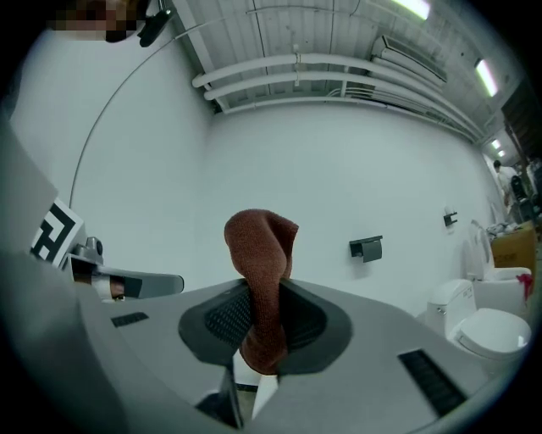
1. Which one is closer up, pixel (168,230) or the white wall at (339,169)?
Pixel (168,230)
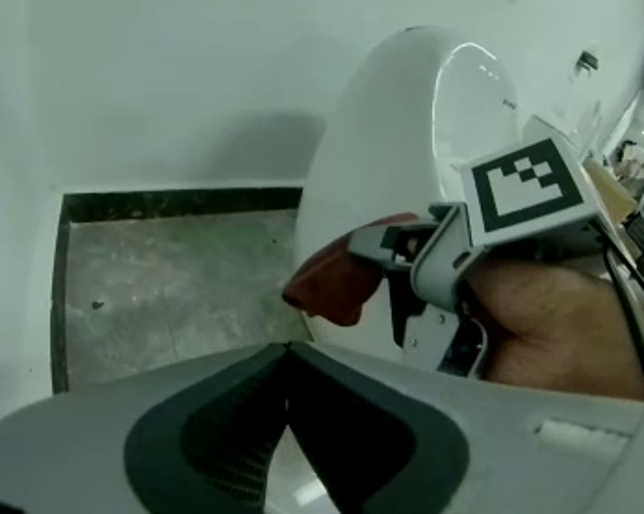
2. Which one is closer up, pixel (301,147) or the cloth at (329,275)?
The cloth at (329,275)
